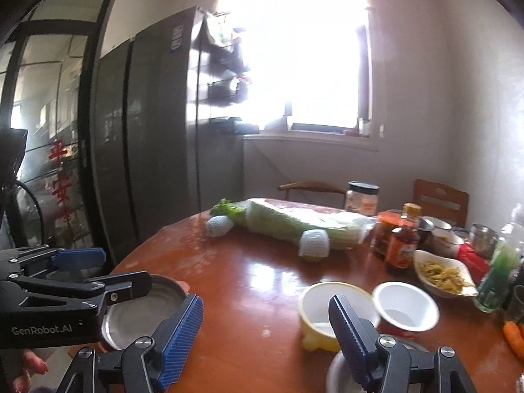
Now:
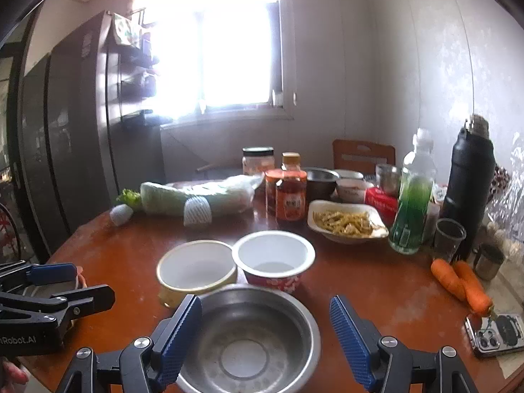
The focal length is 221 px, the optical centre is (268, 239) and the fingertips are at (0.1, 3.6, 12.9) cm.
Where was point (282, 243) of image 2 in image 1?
[409, 297]
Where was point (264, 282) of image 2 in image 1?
[399, 332]
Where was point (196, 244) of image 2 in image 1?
[332, 285]
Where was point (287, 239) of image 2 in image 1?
[413, 293]
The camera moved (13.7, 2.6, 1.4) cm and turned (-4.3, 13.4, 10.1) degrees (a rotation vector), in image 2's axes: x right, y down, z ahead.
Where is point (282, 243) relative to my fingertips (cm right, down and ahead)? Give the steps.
Match in image 1: (409, 297)
Lens distortion: too large to triangulate
Depth by eye: about 33.5 cm
Right of the camera = (x - centre x) * depth / focal length = (282 - 268) * 33.5 / 221 = 2.1 cm
Down from the camera = (y - centre y) * depth / focal length = (243 - 239) * 33.5 / 221 = 0.6 cm
Offset = (right, down, depth) - fingertips = (2.1, 0.6, 33.5) - (0.1, 3.6, 12.9) = (2.0, -3.0, 20.6) cm
Between the fingers? no
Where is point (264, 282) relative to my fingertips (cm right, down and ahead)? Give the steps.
Match in image 1: (399, 332)
Lens distortion: too large to triangulate
Depth by eye: about 26.4 cm
Right of the camera = (x - centre x) * depth / focal length = (264 - 268) * 26.4 / 221 = -0.5 cm
Down from the camera = (y - centre y) * depth / focal length = (282 - 239) * 26.4 / 221 = 5.1 cm
Offset = (right, down, depth) - fingertips = (-0.5, 5.1, 26.4) - (0.1, 3.6, 12.9) = (-0.6, 1.5, 13.5) cm
Between the fingers? no
